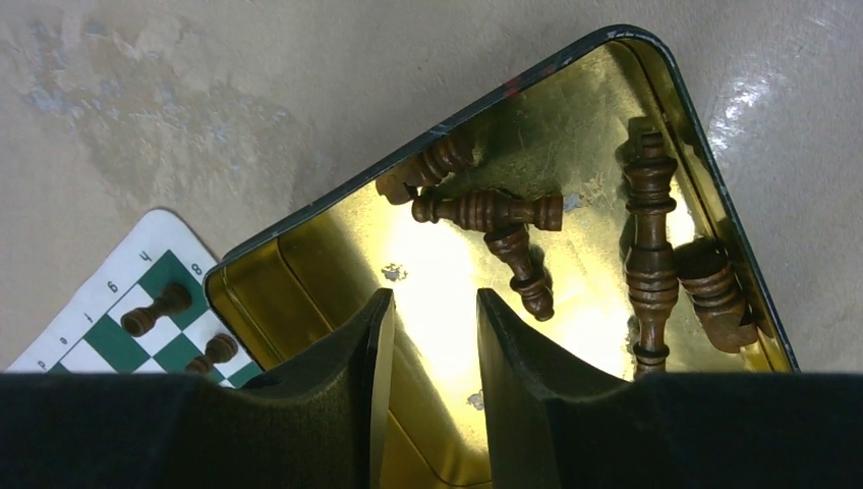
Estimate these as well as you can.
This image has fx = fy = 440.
depth reading for the board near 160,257: 23.4 centimeters
depth reading for the small dark pawn near 508,241: 16.5 centimeters
depth reading for the gold tin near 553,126: 16.1 centimeters
